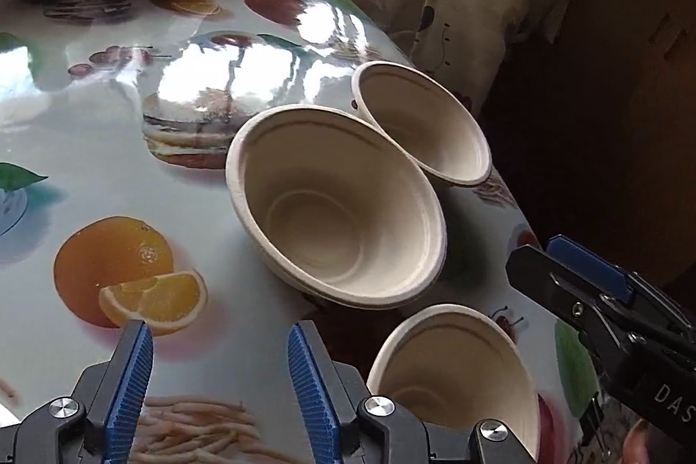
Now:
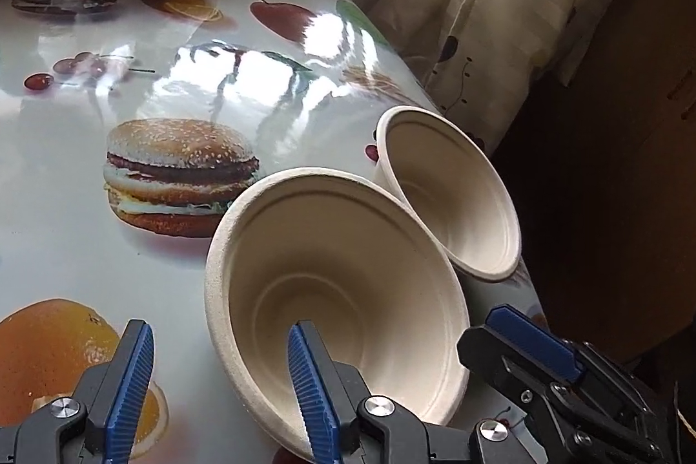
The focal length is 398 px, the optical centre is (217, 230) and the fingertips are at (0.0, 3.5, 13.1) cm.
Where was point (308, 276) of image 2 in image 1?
[307, 191]
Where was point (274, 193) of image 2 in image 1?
[267, 124]
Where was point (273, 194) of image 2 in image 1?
[266, 124]
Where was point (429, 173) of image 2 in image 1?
[408, 113]
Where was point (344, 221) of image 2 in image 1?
[331, 146]
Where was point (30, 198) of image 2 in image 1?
[85, 150]
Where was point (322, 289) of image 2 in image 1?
[321, 201]
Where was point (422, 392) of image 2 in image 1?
[409, 266]
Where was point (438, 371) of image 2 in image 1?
[420, 251]
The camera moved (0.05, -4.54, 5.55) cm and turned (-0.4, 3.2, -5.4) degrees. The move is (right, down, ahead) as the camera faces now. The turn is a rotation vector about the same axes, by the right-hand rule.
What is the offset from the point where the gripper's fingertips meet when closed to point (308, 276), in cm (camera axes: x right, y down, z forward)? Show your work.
In image 1: (307, 191)
Lens distortion: small
Without the rotation = (307, 191) rotated by (0.4, -3.2, 5.4) degrees = (287, 196)
Disparity in y = 196 - 276 = -80 px
Pixels from centre = 196 - 230 = -34 px
Depth = (focal length * move down - pixels from centre * move ahead) / disparity = (398 * (-4.54) - (-34) * 5.55) / (-80) = (-1806.92 - (-188.7)) / (-80) = -1618.22 / (-80) = 20.2 cm
Right of the camera = (x - centre x) * depth / focal length = (308 - 217) * 20.2 / 398 = 4.6 cm
Down from the camera = (y - centre y) * depth / focal length = (276 - 230) * 20.2 / 398 = 2.3 cm
From the fingertips = (right, down, depth) - fingertips = (4.6, 2.3, 20.2) - (0.0, 3.5, 13.1) = (4.6, -1.2, 7.1) cm
Between the fingers? no
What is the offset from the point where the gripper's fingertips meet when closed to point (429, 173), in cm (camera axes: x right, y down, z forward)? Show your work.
In image 1: (408, 113)
Lens distortion: too large to triangulate
Depth ≈ 26.4 cm
Right of the camera ≈ 15.8 cm
Down from the camera ≈ -4.2 cm
From the fingertips = (right, down, depth) - fingertips = (15.8, -4.2, 26.4) - (0.0, 3.5, 13.1) = (15.8, -7.7, 13.3) cm
Between the fingers? no
